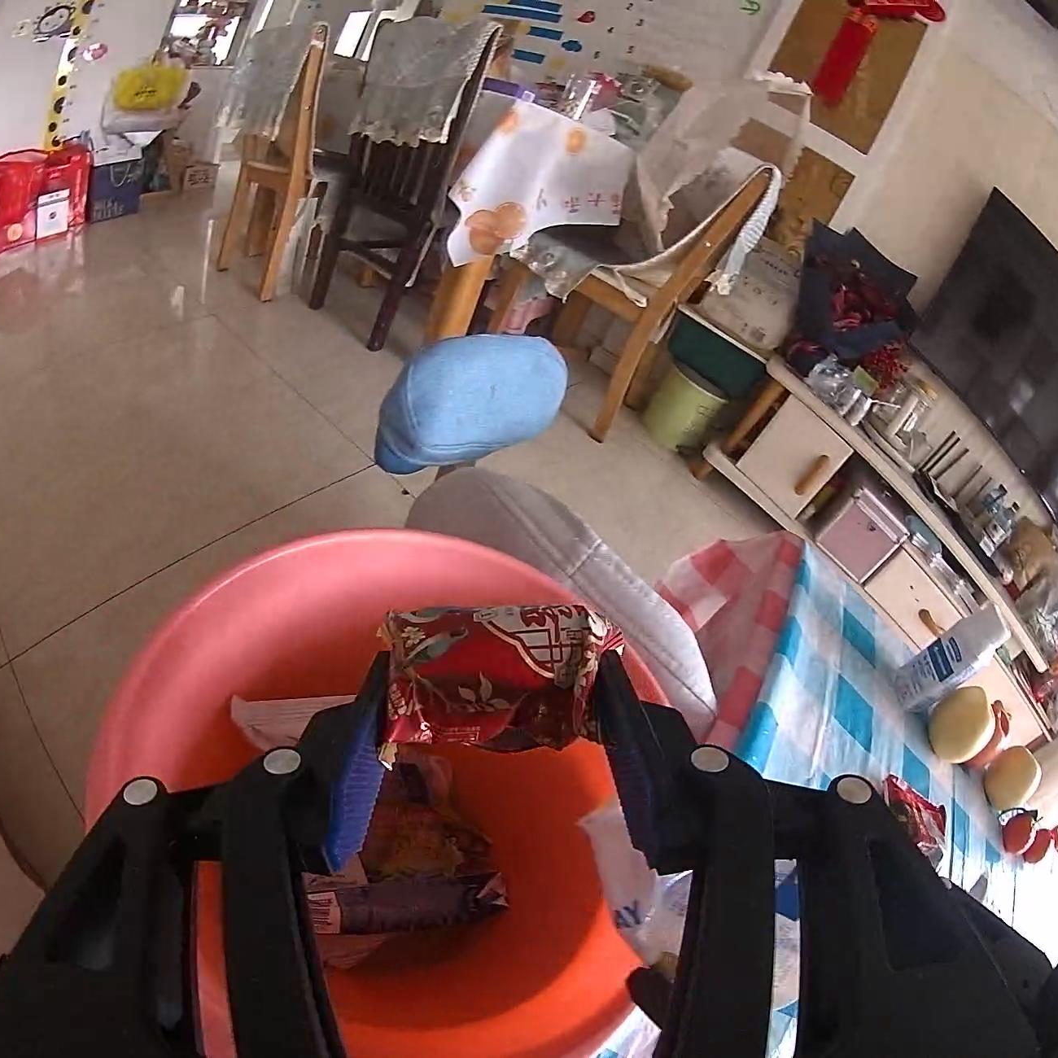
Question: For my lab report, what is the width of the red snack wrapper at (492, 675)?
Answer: 4.4 cm

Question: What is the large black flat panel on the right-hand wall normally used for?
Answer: Watching television programmes

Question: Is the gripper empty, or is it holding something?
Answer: The gripper is holding a small red packet between its jaws.

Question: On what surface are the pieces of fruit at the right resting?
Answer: A blue and white checked tablecloth

